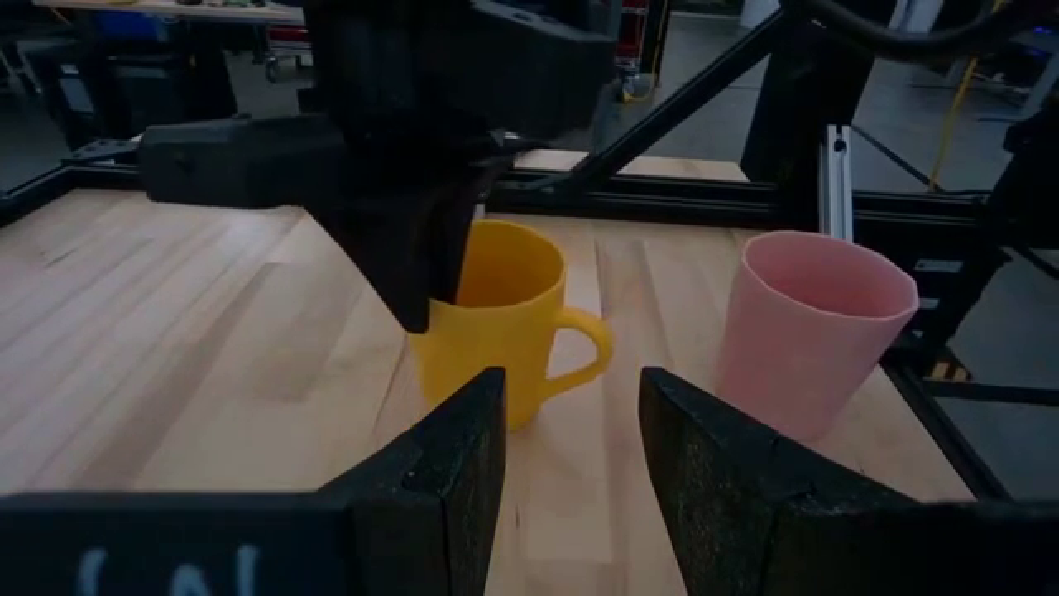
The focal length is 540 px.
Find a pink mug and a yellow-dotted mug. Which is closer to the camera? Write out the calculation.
Pink mug: at (829, 275), depth ~ 32.0 cm
Yellow-dotted mug: at (493, 330), depth ~ 25.4 cm
Compare the depths: 25.4 < 32.0
Closer to the camera: yellow-dotted mug
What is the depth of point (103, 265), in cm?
42.9
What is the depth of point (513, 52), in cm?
17.1
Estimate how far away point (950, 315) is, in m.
0.559
